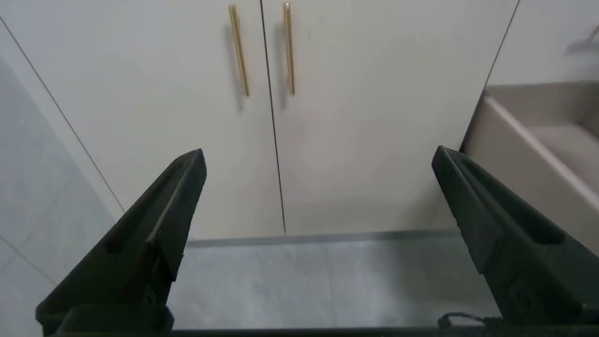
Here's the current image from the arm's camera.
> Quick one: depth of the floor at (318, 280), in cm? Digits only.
86.5
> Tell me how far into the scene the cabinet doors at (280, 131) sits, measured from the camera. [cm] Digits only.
62.4
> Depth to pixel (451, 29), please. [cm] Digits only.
50.4
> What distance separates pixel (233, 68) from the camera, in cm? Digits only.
52.7
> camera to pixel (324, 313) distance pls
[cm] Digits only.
80.6
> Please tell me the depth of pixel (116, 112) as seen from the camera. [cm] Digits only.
57.1
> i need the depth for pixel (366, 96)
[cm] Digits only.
58.2
